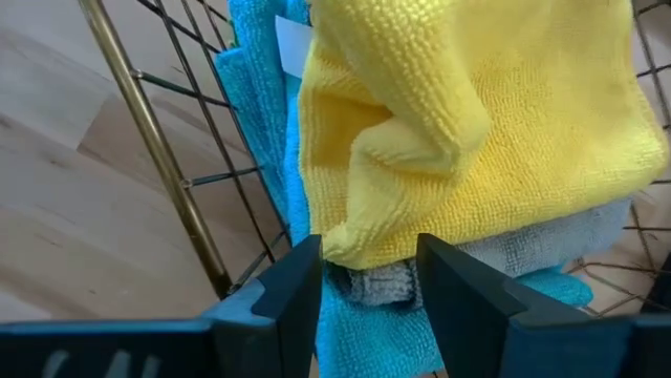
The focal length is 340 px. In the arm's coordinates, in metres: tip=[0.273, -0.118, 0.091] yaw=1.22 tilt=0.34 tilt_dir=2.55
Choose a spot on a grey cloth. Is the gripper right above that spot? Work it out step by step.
Grey cloth: pixel (548, 243)
Going straight down, the gripper lands at: (371, 248)
Error right in the picture ≈ 0.085 m
Error up in the picture ≈ -0.005 m
Picture right, in the arm's axes = (cos(yaw), sin(yaw)) = (cos(1.22), sin(1.22)) = (0.344, 0.939)
Picture up, in the arm's axes = (-sin(yaw), cos(yaw)) = (-0.939, 0.344)
Move = error right · picture right + error up · picture up = 0.085 · (0.344, 0.939) + (-0.005) · (-0.939, 0.344) = (0.034, 0.078) m
Target = tip + move = (0.273, -0.118) + (0.034, 0.078) = (0.307, -0.040) m
Length of the move = √(0.034² + 0.078²) = 0.085 m
Lined up (within 0.02 m)? 0.085 ≥ 0.02, so no
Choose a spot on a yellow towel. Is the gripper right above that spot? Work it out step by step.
Yellow towel: pixel (480, 130)
Going straight down, the gripper lands at: (371, 248)
Error right in the picture ≈ 0.029 m
Error up in the picture ≈ 0.036 m
Picture right, in the arm's axes = (cos(yaw), sin(yaw)) = (cos(1.22), sin(1.22)) = (0.344, 0.939)
Picture up, in the arm's axes = (-sin(yaw), cos(yaw)) = (-0.939, 0.344)
Move = error right · picture right + error up · picture up = 0.029 · (0.344, 0.939) + 0.036 · (-0.939, 0.344) = (-0.024, 0.040) m
Target = tip + move = (0.273, -0.118) + (-0.024, 0.040) = (0.249, -0.078) m
Length of the move = √((-0.024)² + 0.040²) = 0.047 m
Lined up (within 0.02 m)? 0.047 ≥ 0.02, so no
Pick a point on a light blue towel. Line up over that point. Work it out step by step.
Light blue towel: pixel (375, 342)
Going straight down, the gripper lands at: (371, 248)
Error right in the picture ≈ 0.004 m
Error up in the picture ≈ -0.036 m
Picture right, in the arm's axes = (cos(yaw), sin(yaw)) = (cos(1.22), sin(1.22)) = (0.344, 0.939)
Picture up, in the arm's axes = (-sin(yaw), cos(yaw)) = (-0.939, 0.344)
Move = error right · picture right + error up · picture up = 0.004 · (0.344, 0.939) + (-0.036) · (-0.939, 0.344) = (0.035, -0.009) m
Target = tip + move = (0.273, -0.118) + (0.035, -0.009) = (0.308, -0.127) m
Length of the move = √(0.035² + (-0.009)²) = 0.036 m
Already lined up (within 0.02 m)? 0.036 ≥ 0.02, so no
